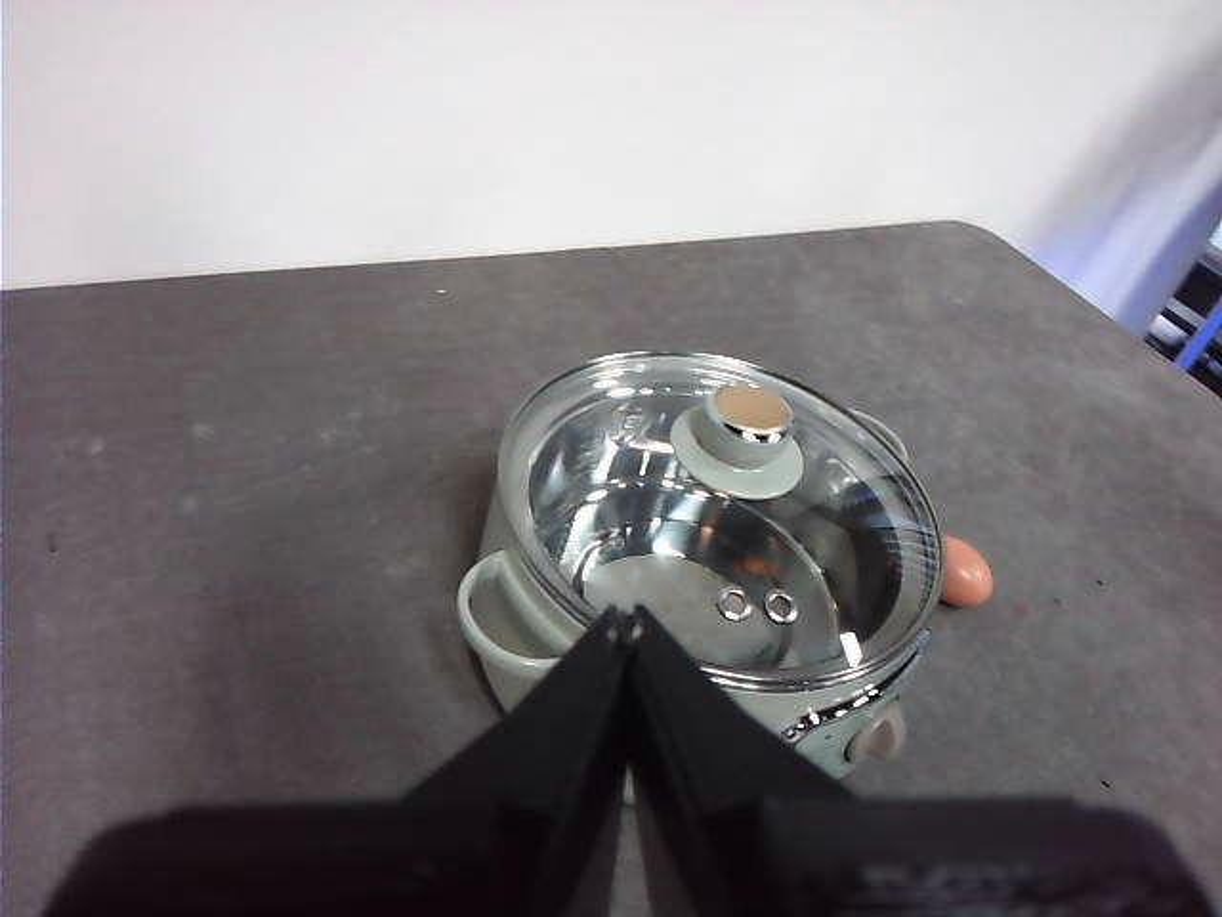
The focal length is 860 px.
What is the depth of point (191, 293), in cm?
71.7
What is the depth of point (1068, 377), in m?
0.886
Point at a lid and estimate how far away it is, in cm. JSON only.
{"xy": [631, 511], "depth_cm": 55.2}
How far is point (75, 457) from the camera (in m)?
0.566
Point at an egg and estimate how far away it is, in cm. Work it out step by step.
Pixel: (969, 577)
Edges: (965, 607), (970, 546)
Apparent span = √((970 − 965)² + (607 − 546)²) = 61 px
Actual span ≈ 4.3 cm
Distance from the camera = focal length × actual span ÷ apparent span = 860 × 4.3 ÷ 61 = 60.6 cm
